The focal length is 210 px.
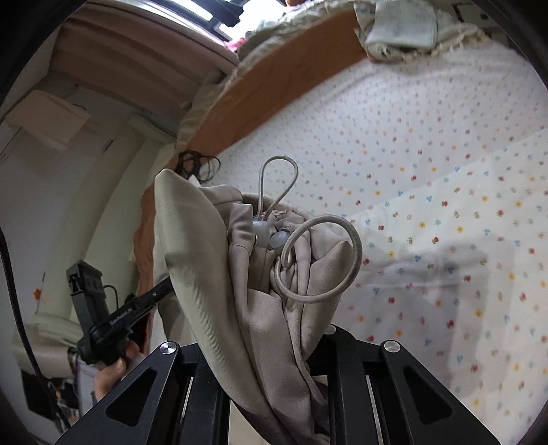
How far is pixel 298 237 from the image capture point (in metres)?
0.09

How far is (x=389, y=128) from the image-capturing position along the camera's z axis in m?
0.26

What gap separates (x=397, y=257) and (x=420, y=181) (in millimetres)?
102

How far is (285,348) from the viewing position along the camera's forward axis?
0.227 ft

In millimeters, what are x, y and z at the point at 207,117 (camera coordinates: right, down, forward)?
(-298, -497, 759)

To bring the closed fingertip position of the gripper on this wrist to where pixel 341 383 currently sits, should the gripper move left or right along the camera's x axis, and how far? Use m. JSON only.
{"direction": "right", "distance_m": 0.020}

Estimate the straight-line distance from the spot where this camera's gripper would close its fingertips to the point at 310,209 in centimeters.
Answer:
20.3

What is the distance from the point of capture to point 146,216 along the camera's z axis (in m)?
1.10

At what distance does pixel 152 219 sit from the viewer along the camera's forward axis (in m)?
0.95

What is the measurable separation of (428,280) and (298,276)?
148 millimetres

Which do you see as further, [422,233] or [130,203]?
[130,203]

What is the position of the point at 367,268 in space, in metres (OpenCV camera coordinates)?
(0.093, 0.034, 0.202)

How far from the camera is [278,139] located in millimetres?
499

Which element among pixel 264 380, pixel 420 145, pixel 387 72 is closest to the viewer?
pixel 264 380

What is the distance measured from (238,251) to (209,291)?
2.1cm

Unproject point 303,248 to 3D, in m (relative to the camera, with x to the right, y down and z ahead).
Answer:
(0.011, 0.006, 0.089)

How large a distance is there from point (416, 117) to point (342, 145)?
0.451ft

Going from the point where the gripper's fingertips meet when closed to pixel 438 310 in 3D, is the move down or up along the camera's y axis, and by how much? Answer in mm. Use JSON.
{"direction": "down", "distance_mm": 29}

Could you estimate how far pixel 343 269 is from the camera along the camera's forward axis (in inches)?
3.15

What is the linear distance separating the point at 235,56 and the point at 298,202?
4.540 ft

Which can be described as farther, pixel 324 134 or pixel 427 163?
pixel 324 134

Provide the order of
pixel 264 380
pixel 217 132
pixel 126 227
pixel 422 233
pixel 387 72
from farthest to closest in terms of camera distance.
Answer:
1. pixel 126 227
2. pixel 217 132
3. pixel 387 72
4. pixel 422 233
5. pixel 264 380

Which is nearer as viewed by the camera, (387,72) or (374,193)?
(374,193)

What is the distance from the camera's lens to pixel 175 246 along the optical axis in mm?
66

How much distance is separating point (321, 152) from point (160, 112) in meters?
1.74

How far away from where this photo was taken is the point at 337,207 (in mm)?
276

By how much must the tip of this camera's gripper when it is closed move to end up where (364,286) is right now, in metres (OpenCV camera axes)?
(0.086, 0.015, 0.065)
